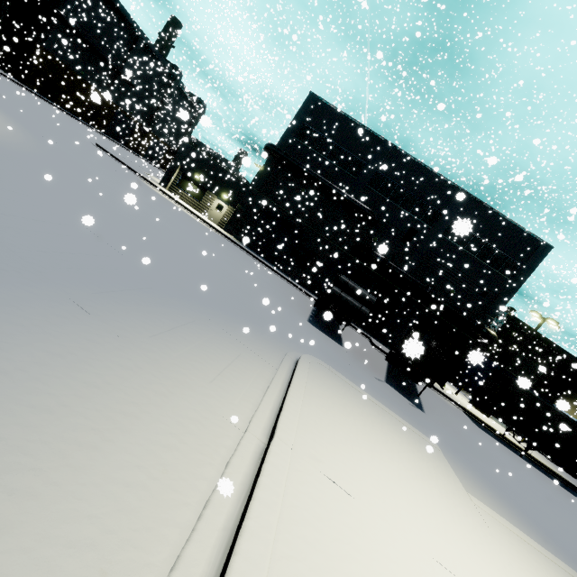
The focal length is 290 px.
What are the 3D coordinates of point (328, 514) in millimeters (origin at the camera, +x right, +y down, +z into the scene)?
(528, 2972, 3797)

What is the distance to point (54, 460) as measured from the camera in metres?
2.67

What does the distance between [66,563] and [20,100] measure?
33.1 m

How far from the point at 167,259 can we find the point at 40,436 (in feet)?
26.1

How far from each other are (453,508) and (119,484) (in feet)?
22.3

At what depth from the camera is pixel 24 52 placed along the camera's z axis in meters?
35.0

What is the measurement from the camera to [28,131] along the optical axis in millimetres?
14656

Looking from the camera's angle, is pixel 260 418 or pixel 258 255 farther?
pixel 258 255

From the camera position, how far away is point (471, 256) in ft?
83.1

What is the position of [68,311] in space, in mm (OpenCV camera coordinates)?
(-3487, 365, 4582)

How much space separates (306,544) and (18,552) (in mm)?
2598

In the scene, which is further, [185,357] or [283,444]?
[185,357]

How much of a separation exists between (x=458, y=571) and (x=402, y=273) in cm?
2234

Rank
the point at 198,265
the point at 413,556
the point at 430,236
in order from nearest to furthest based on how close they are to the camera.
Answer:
the point at 413,556 → the point at 198,265 → the point at 430,236

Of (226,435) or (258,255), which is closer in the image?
(226,435)

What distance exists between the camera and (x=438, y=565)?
423 cm

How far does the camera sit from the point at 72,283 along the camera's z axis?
532 cm

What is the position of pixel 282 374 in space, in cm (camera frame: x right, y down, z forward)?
(-15, 218, 729)

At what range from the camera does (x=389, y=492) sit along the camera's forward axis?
517cm

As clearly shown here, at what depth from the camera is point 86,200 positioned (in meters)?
10.3

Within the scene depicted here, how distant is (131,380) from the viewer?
4.09m

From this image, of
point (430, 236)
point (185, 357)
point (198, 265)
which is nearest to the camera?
point (185, 357)

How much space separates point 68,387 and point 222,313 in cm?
537
